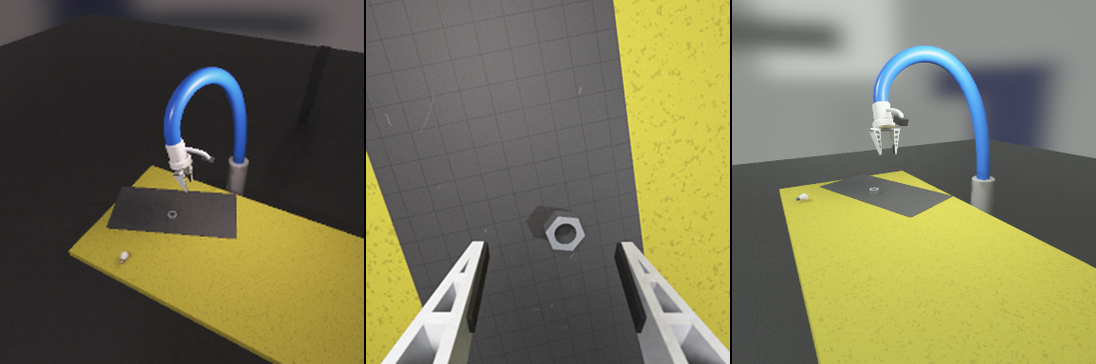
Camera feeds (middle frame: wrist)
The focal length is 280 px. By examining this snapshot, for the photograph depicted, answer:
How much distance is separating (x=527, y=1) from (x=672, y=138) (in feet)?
0.575

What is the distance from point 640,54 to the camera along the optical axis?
9.52 inches

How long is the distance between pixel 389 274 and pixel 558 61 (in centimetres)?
25.1

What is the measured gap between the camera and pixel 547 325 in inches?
11.70

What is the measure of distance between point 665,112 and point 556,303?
0.217m

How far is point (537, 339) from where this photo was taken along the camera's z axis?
11.82 inches

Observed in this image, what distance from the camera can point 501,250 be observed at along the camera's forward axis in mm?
270

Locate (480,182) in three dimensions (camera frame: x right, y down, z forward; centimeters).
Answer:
(-6.2, 0.1, 25.0)

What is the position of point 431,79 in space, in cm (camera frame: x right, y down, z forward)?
(-9.7, -8.4, 22.4)

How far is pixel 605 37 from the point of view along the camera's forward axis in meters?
0.233

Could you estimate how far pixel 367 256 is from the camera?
256mm

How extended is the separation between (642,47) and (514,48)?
0.111 m

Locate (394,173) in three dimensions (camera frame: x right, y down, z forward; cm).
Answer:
(-13.5, -0.7, 23.9)

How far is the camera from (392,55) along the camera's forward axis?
0.216 metres

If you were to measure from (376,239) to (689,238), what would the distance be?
12.17 inches

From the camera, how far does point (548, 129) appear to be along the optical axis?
246 mm

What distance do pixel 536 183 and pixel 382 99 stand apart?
0.485 ft

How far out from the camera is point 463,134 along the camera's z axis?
0.781ft
